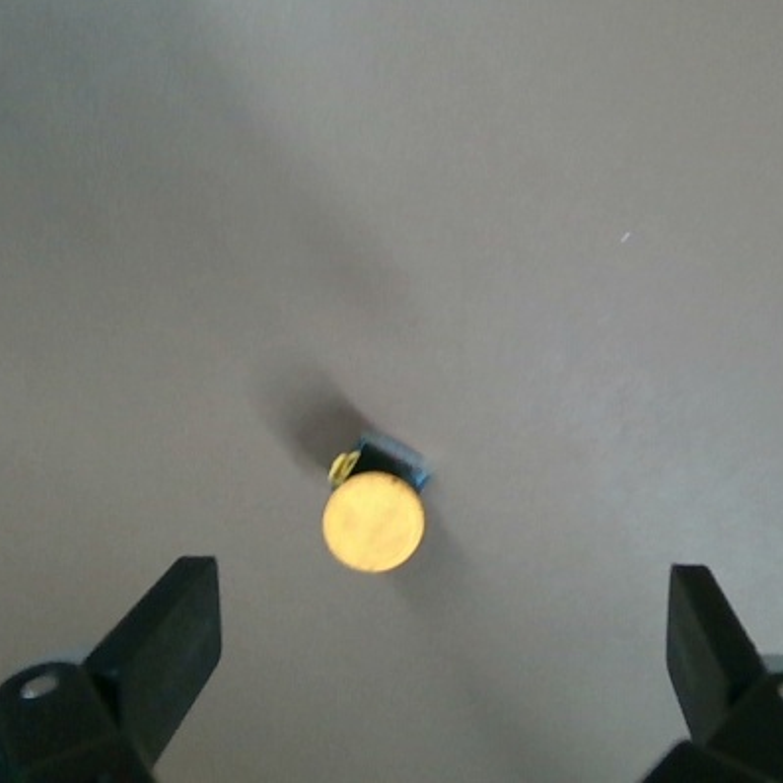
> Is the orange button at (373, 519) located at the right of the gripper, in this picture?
no
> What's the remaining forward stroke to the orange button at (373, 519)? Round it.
0.13m
